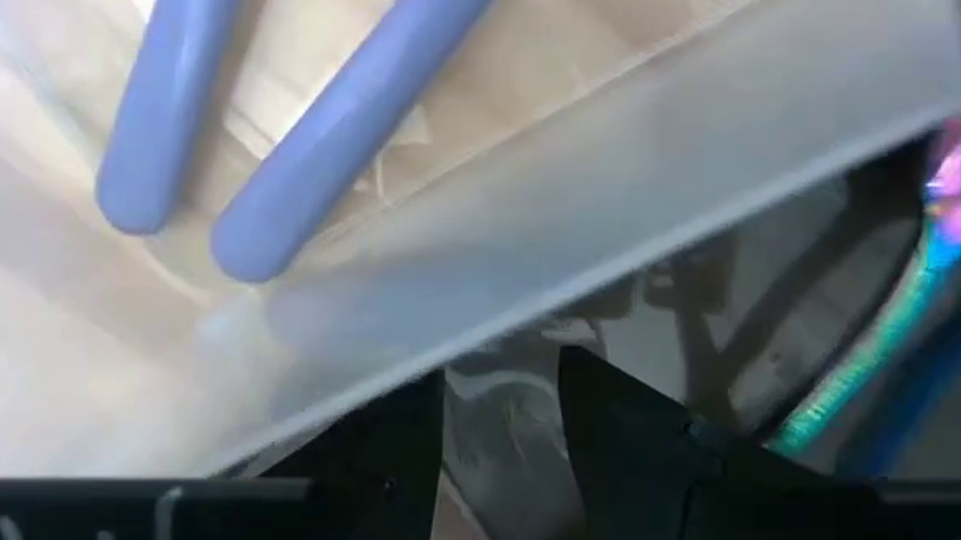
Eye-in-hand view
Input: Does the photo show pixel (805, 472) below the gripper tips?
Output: Yes.
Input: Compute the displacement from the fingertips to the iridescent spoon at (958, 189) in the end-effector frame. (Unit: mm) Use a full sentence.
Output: Move the gripper 99 millimetres right, 32 millimetres up and 21 millimetres forward.
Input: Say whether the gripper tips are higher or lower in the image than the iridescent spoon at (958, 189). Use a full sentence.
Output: The gripper tips are lower in the image.
